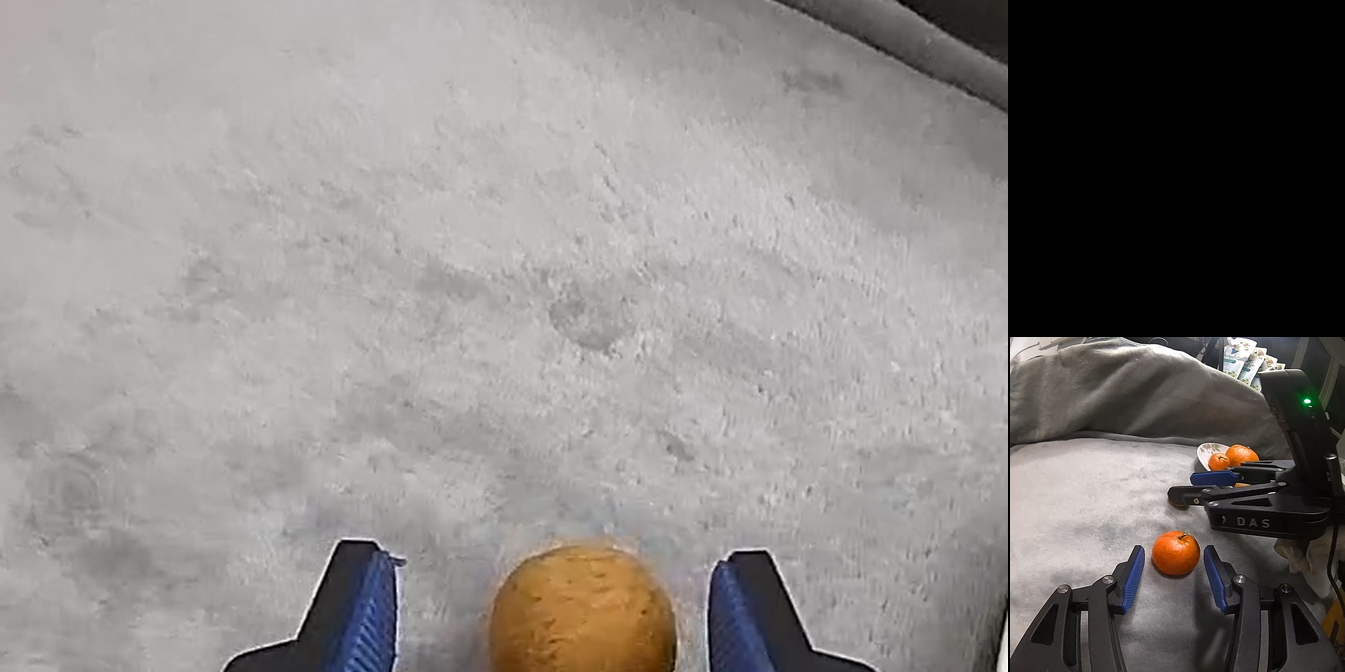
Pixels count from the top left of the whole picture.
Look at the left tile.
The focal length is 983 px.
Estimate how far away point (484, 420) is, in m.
0.173
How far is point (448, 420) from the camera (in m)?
0.173
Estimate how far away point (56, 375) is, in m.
0.180
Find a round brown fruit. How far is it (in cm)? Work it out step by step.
Position in the image: (580, 639)
Edges: (488, 648), (677, 648)
Size in pixels = 677 - 488 = 189 px
Real size: about 2.6 cm
Depth = focal length * real size / size in pixels = 983 * 2.6 / 189 = 13.5 cm
